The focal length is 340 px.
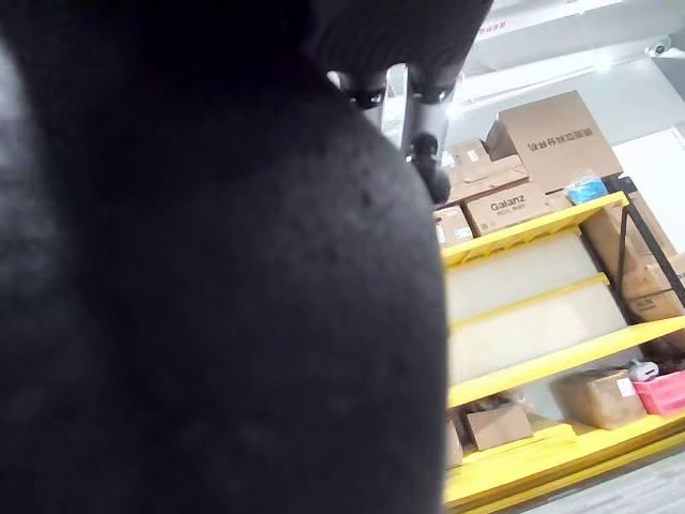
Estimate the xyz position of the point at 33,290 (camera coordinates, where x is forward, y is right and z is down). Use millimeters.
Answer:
(53, -46, 3)

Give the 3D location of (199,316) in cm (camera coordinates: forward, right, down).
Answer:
(5.8, -2.2, 0.7)

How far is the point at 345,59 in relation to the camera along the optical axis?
2.74 inches

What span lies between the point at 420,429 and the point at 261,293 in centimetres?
4.1

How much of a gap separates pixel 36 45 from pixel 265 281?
5.1 centimetres

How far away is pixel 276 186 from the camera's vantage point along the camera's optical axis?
6.1cm

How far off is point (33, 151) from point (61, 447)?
45 millimetres

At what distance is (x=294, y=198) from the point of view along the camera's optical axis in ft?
0.202

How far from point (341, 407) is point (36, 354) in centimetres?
4.9

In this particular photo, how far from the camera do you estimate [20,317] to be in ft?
0.169

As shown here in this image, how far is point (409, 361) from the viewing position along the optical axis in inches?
2.69

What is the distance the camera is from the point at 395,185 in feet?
0.231

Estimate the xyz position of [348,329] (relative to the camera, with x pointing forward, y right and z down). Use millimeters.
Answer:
(64, 4, 11)

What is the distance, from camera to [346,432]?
0.061 meters

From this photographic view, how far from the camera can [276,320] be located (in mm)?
60

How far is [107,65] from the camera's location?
0.055 m

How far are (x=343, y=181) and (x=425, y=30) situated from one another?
0.036 m
